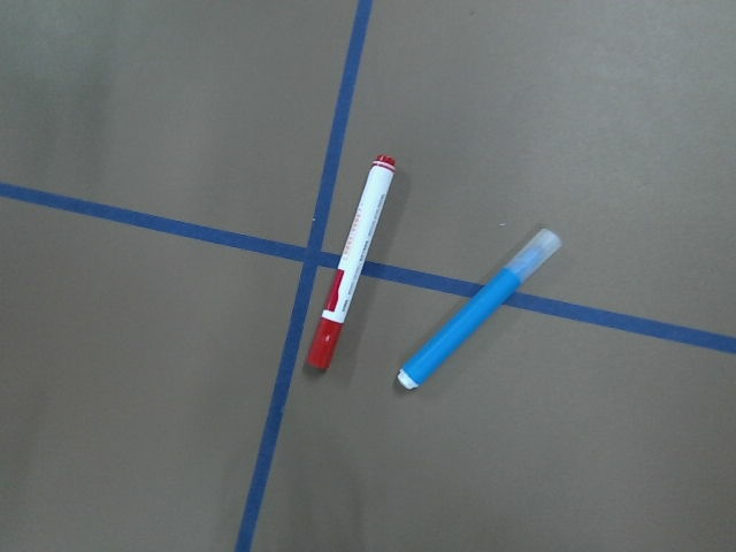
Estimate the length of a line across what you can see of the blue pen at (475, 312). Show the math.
Actual span: about 13.2 cm
Edges: (403, 384), (554, 234)
Apparent span = sqrt((554 - 403)^2 + (384 - 234)^2) = 213 px
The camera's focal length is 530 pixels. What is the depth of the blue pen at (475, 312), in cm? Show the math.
Distance = focal length * actual span / apparent span = 530 * 13.2 / 213 = 32.8 cm
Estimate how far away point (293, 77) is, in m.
0.364
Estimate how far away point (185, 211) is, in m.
0.360
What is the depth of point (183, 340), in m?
0.349
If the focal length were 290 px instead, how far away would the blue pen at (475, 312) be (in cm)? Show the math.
Distance = focal length * actual span / apparent span = 290 * 13.2 / 213 = 18.0 cm
